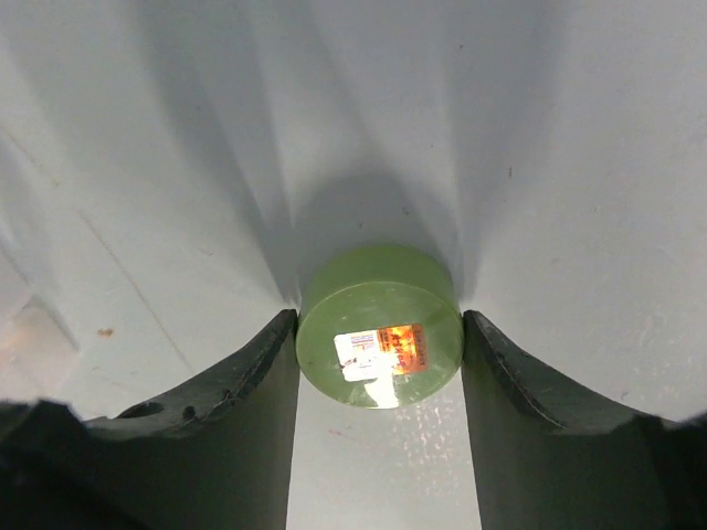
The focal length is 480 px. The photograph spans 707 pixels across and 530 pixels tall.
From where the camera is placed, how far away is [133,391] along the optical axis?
0.597 feet

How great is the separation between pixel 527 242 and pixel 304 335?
71 mm

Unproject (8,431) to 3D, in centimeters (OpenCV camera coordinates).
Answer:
(-2.7, 1.3, 3.9)

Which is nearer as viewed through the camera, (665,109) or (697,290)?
(665,109)

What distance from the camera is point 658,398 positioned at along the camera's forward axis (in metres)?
0.171

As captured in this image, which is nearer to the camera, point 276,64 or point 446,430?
point 276,64

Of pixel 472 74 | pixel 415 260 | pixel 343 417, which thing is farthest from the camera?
pixel 343 417

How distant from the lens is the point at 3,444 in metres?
0.038

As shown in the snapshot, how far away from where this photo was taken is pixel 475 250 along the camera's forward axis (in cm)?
14.1

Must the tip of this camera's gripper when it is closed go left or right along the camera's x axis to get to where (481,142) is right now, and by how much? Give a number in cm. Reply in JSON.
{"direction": "right", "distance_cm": 2.4}

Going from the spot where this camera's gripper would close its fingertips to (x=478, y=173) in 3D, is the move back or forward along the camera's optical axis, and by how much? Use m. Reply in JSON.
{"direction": "back", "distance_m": 0.021}

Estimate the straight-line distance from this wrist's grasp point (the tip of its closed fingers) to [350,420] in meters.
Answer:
0.058

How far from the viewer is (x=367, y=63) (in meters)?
0.115

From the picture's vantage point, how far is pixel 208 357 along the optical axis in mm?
171

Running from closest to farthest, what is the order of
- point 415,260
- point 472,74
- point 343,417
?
point 472,74 < point 415,260 < point 343,417

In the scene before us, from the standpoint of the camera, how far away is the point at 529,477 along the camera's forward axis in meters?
0.080

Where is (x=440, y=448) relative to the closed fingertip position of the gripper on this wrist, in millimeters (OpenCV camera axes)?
(26, 58, 44)

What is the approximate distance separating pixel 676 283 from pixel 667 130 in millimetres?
52

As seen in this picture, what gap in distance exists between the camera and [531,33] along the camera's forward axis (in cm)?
10.9

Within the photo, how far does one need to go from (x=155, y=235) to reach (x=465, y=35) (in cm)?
10.3

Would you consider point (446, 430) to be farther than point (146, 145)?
Yes

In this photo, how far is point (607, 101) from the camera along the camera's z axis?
0.380 feet

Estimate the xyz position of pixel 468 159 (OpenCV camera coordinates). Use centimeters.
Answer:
(3.1, -2.8, 12.6)

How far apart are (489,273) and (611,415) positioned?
0.265ft

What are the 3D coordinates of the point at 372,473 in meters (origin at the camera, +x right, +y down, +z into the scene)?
(0.009, 0.090, 0.204)

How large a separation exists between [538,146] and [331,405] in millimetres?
118
